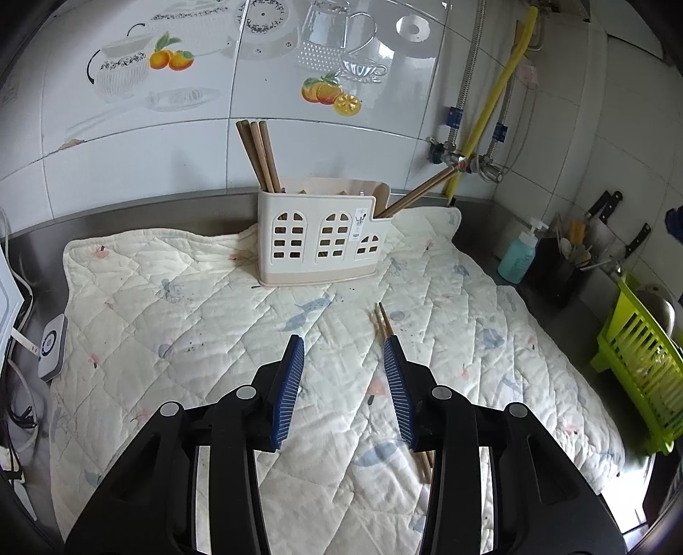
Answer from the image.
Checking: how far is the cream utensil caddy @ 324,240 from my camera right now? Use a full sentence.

From the viewpoint of this photo, the cream utensil caddy @ 324,240 is 35.3 centimeters away.

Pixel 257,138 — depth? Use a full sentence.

The camera's distance to pixel 257,138 comes out to 22.2 centimeters.

